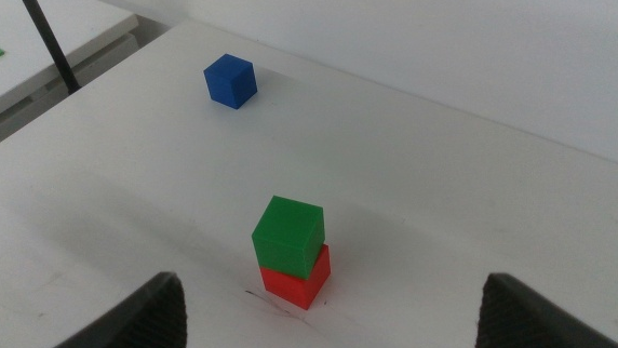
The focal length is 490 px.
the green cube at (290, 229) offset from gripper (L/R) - 0.8 inches to the left
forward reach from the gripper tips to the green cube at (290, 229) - 11.0 inches
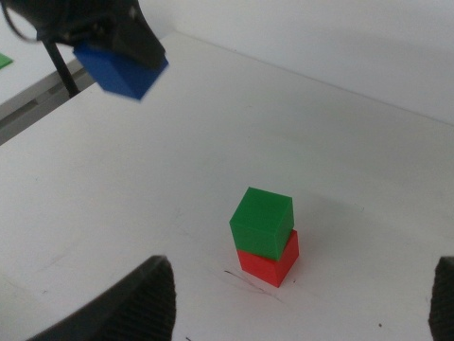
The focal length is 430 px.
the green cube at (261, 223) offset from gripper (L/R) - 1.0 inches to the left
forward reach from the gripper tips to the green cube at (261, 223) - 10.7 inches
